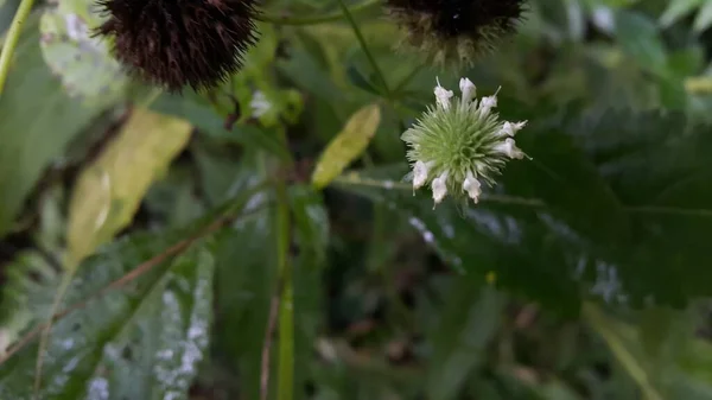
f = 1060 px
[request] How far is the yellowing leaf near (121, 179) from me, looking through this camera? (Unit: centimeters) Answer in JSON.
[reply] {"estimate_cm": 27.1}
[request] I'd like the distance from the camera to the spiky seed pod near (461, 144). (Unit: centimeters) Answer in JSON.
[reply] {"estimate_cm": 16.8}
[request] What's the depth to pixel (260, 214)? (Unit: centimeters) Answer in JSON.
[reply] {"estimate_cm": 26.0}
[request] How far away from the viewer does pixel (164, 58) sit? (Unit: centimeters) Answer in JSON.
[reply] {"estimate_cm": 17.9}
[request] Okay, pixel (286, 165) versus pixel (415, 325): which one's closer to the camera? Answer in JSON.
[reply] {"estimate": "pixel (286, 165)"}
